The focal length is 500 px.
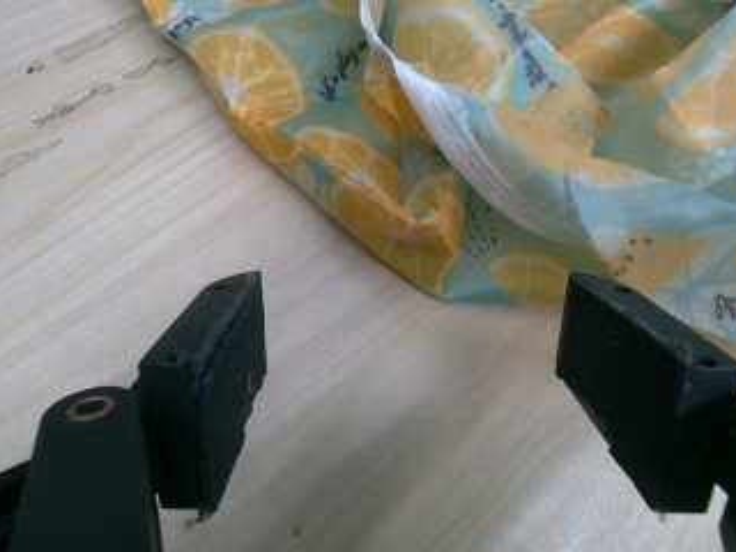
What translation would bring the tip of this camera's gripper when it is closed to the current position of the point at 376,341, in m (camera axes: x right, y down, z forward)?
(-0.008, 0.011, 0.032)

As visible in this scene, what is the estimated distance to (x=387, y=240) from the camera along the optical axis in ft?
0.497

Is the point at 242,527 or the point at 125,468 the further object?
the point at 242,527

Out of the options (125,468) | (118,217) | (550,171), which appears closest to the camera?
(125,468)

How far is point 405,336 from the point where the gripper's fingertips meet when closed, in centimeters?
3.5

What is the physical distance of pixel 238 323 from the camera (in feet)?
0.267

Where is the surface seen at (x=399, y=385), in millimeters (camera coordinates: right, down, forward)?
(9, 31, 141)

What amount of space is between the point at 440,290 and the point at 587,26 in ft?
0.435

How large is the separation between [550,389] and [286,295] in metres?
0.082

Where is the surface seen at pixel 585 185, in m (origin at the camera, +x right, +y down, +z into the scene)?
(0.045, -0.019, 0.104)

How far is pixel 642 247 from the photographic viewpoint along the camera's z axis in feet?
0.336

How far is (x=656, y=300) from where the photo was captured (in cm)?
10.3

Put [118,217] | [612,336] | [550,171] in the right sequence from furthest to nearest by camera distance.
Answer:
1. [118,217]
2. [550,171]
3. [612,336]

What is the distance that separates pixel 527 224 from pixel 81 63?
17.0cm

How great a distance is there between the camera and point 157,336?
0.468 feet

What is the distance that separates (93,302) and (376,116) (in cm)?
10.7

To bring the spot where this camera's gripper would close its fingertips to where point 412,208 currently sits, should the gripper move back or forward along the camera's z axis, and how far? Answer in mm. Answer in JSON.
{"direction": "forward", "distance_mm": 32}

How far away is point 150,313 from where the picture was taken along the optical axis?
14.5cm

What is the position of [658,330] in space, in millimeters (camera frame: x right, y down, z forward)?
(44, 8, 75)

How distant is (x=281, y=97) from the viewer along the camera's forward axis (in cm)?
17.4

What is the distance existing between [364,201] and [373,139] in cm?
2.9

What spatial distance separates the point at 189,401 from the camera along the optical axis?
0.066 m

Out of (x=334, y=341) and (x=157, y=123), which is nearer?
(x=334, y=341)

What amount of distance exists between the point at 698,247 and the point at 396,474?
0.291 ft

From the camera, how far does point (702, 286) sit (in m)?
0.113

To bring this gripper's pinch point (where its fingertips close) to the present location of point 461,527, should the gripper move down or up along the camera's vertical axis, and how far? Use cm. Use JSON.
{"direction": "down", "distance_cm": 5.7}

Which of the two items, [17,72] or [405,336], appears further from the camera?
[17,72]
